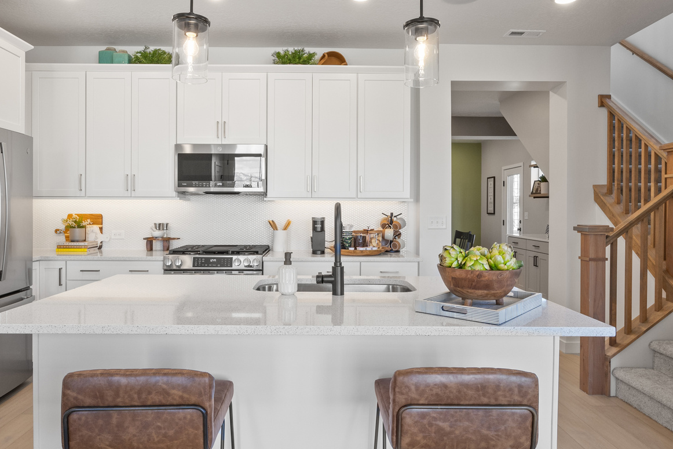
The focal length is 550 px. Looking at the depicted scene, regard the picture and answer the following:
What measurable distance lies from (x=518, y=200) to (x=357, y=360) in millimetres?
7030

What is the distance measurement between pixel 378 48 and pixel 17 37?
2780 mm

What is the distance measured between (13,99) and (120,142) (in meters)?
0.88

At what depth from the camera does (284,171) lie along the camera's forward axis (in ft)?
14.9

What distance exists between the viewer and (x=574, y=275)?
15.4 ft

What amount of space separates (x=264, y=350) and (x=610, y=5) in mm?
3463

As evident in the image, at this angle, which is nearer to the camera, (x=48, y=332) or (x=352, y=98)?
(x=48, y=332)

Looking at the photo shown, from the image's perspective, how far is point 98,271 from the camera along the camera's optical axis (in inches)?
169

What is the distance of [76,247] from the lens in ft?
14.8

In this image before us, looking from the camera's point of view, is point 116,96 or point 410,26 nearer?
point 410,26

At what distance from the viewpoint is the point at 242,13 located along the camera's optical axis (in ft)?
13.3

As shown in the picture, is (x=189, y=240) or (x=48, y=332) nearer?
(x=48, y=332)

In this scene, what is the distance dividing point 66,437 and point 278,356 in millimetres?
744

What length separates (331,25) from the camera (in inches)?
169

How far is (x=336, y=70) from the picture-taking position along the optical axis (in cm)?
454

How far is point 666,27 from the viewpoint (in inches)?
207

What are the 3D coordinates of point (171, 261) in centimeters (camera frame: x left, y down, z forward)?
(126, 29, 420)

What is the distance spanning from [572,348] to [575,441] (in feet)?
6.73

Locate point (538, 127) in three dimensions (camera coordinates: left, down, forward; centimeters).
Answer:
(-208, -99, 562)

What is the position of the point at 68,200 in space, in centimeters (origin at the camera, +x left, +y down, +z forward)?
(232, -20, 476)

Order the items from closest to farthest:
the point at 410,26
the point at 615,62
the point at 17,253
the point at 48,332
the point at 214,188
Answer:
1. the point at 48,332
2. the point at 410,26
3. the point at 17,253
4. the point at 214,188
5. the point at 615,62

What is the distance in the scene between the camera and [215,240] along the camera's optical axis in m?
4.85

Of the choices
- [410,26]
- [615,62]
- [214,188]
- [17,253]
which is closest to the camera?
[410,26]
